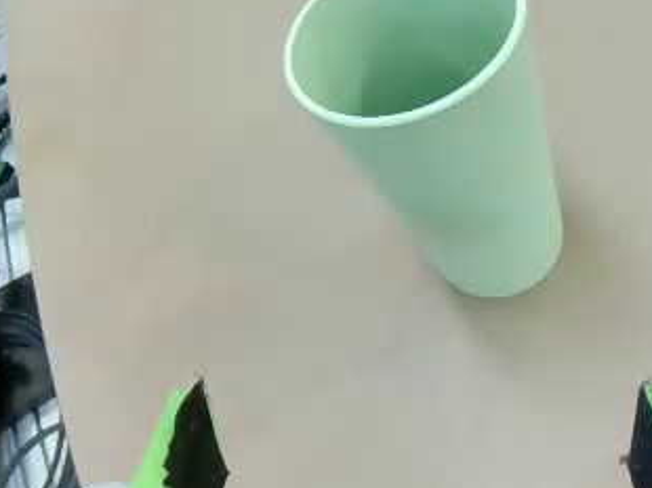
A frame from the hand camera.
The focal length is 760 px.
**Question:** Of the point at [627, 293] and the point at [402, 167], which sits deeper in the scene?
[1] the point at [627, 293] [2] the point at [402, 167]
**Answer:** 1

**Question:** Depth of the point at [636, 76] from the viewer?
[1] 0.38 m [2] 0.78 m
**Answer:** 1

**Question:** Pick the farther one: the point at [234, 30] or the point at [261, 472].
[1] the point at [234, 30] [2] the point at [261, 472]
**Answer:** 1

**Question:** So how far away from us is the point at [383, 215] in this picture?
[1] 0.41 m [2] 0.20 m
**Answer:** 1

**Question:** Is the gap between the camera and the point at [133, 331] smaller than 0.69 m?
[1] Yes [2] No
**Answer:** 1

